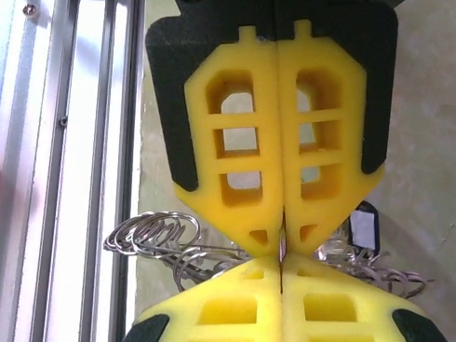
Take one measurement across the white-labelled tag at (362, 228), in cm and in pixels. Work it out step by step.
Physical size ≈ 2.0 cm
Edges: (349, 228), (378, 228)
Size in pixels = 378 - 349 = 29 px
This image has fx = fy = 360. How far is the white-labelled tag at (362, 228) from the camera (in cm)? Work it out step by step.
Depth = focal length × physical size / size in pixels = 360 × 2.0 / 29 = 24.8 cm
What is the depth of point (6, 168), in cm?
25.3
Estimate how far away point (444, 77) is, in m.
0.30
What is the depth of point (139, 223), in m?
0.24
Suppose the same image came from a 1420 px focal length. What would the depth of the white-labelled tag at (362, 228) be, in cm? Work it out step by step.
Depth = focal length × physical size / size in pixels = 1420 × 2.0 / 29 = 97.9 cm
